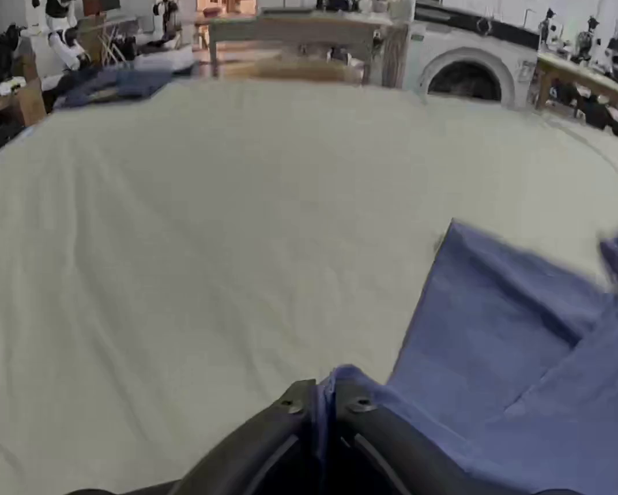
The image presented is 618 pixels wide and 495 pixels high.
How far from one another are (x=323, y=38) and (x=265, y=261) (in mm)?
1308

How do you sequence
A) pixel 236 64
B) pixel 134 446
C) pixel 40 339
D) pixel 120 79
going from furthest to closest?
pixel 236 64 > pixel 120 79 > pixel 40 339 > pixel 134 446

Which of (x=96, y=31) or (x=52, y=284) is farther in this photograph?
(x=96, y=31)

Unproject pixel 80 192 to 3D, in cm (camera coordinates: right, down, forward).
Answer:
(-32.0, -7.4, 38.5)

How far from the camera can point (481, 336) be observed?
24.7 cm

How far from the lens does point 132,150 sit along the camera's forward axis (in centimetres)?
47.7

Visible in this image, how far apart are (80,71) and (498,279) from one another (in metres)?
3.74

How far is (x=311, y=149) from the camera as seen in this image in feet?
1.63

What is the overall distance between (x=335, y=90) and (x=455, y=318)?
0.72 meters

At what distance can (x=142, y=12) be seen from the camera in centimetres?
414.0

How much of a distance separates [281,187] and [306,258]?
5.16 inches

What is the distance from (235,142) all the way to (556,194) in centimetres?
54.5

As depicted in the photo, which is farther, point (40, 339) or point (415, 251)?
point (415, 251)

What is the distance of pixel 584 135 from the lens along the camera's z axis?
74.0 cm

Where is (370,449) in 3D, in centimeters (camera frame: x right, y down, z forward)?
(1.6, 5.3, 7.5)

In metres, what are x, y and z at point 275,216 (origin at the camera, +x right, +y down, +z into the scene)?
(-0.037, -0.035, 0.363)

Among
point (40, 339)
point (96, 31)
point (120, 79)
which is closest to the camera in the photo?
point (40, 339)

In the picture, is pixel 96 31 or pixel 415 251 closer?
pixel 415 251

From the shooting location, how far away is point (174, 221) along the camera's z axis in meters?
0.35

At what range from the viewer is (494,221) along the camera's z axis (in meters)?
0.38

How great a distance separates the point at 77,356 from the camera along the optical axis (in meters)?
0.22

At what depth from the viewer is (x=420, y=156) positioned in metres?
0.51

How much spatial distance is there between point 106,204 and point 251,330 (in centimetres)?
26.8
